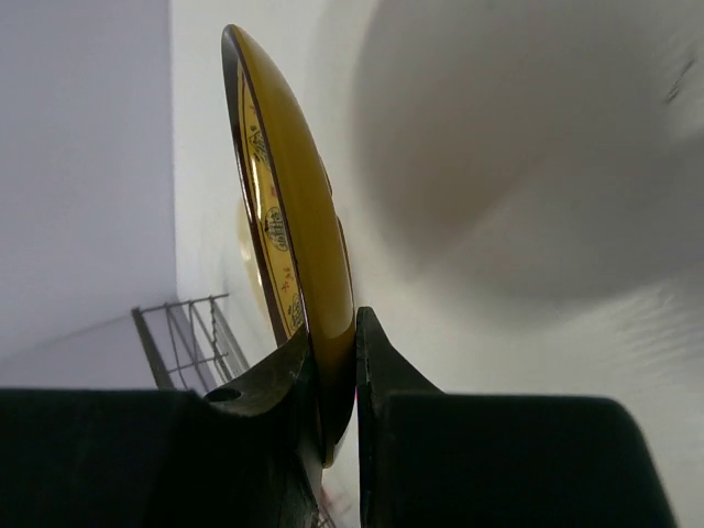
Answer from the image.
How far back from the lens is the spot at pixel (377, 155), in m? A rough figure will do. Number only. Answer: 0.22
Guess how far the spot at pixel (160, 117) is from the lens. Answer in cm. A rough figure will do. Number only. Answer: 53
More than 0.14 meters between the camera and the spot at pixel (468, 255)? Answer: Yep
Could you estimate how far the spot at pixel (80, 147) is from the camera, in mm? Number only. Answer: 512
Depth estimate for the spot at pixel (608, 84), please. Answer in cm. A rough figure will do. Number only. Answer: 12
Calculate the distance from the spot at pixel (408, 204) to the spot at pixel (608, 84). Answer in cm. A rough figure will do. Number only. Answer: 10
